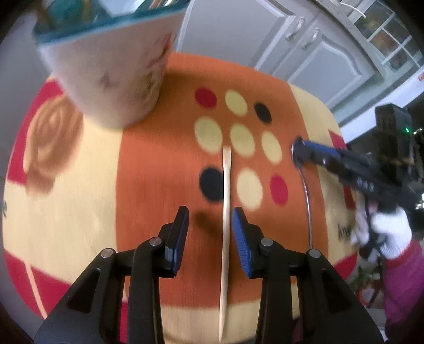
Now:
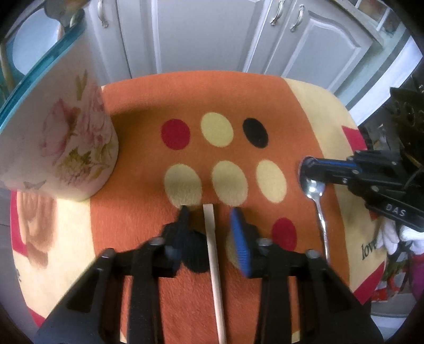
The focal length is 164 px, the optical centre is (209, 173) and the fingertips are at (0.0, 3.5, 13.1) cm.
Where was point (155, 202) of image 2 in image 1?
[185, 139]
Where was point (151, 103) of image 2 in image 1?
[187, 73]
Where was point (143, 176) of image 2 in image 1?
[177, 119]
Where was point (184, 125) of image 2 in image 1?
[212, 94]
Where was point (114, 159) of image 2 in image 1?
[156, 101]
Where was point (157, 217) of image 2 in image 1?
[185, 152]
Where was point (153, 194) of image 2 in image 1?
[185, 132]
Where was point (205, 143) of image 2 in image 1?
[227, 109]
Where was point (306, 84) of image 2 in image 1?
[304, 91]
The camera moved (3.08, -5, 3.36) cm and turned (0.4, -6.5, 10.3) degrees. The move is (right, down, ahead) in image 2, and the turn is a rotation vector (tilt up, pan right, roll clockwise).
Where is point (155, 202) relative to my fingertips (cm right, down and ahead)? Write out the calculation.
In image 1: (185, 139)
Lens distortion: small
With the camera's turn undone = (185, 139) rotated by (-0.4, 6.5, -10.3) degrees = (198, 144)
Parallax in y = 144 - 202 = -58 px
Pixels from centre = 144 - 173 = -29 px
Depth = (focal length * move down - pixels from centre * move ahead) / parallax = (164 * (-5) - (-29) * 3.36) / (-58) = (-820 - (-97.44)) / (-58) = -722.56 / (-58) = 12.5 cm
Right of the camera: about -4.4 cm
Down from the camera: about 2.3 cm
Offset = (right, down, depth) - fingertips = (-4.4, 2.3, 12.5) - (0.0, 3.5, 13.1) = (-4.4, -1.2, -0.6) cm
Between the fingers? maybe
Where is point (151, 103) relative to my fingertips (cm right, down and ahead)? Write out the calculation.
In image 1: (187, 73)
Lens distortion: noticeable, but triangulation still works here
With the camera's turn undone = (187, 73) rotated by (-0.4, 6.5, -10.3) degrees = (189, 80)
Parallax in x = 189 - 151 = 38 px
Pixels from centre = 189 - 209 = -20 px
Depth = (focal length * move right - pixels from centre * move ahead) / parallax = (164 * 3.08 - (-20) * 3.36) / 38 = (505.12 - (-67.2)) / 38 = 572.32 / 38 = 15.1 cm
Right of the camera: about -6.0 cm
Down from the camera: about -7.2 cm
Offset = (right, down, depth) - fingertips = (-6.0, -7.2, 15.1) - (0.0, 3.5, 13.1) = (-6.0, -10.7, 2.0) cm
Between the fingers? no
